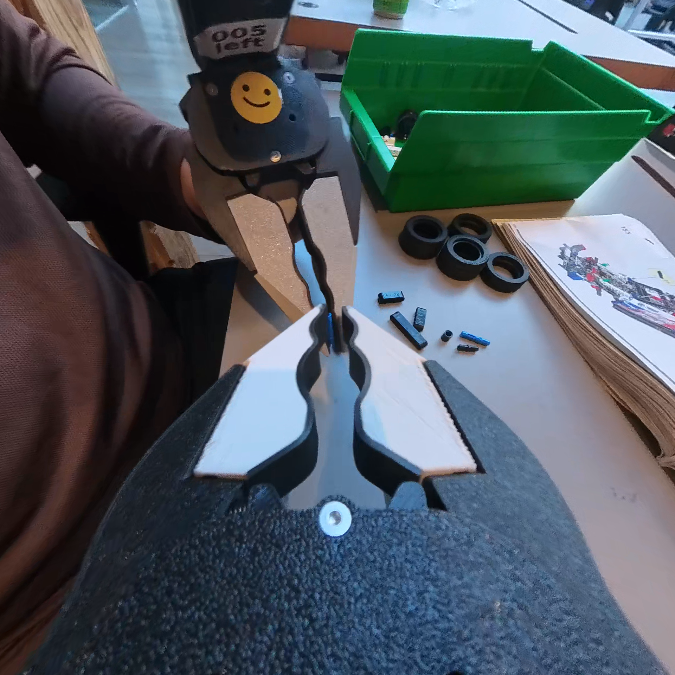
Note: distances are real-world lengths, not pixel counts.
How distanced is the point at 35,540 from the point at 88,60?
0.834m

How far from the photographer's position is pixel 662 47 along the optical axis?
279.5 cm

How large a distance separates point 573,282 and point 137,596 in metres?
0.347

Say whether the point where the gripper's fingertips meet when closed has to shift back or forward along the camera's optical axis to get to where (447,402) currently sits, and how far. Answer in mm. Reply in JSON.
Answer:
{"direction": "back", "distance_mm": 72}

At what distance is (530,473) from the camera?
0.209 ft

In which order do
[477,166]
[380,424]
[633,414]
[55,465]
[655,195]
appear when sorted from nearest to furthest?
[380,424]
[55,465]
[633,414]
[477,166]
[655,195]

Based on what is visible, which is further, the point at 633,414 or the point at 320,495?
the point at 633,414

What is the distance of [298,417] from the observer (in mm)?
76

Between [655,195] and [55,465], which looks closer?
[55,465]

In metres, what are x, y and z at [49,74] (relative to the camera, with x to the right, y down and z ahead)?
(-0.236, -0.215, 0.232)

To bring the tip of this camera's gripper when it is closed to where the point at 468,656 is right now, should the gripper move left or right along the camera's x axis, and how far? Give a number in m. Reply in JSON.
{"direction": "right", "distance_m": 0.018}

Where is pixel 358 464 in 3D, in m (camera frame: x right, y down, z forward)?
(0.006, 0.036, 0.079)

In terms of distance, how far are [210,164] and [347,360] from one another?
0.152 metres

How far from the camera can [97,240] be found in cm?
42.9

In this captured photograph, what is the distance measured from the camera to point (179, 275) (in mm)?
377

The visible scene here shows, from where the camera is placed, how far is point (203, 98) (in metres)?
0.143

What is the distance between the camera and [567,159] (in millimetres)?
309

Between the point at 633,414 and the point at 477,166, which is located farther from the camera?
the point at 477,166

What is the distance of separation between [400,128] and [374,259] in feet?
0.828

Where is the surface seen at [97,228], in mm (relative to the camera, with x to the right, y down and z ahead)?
(-304, -138, 359)

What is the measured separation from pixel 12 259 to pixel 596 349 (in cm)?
41.8

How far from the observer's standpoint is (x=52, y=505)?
16.5cm

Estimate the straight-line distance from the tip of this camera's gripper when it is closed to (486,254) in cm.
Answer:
19.6

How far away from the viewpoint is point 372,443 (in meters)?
0.070

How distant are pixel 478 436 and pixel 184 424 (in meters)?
0.076

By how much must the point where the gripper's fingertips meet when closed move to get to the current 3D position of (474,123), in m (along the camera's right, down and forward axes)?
(0.120, -0.173, 0.094)

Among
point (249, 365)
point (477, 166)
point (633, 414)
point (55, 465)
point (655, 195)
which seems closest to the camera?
point (249, 365)
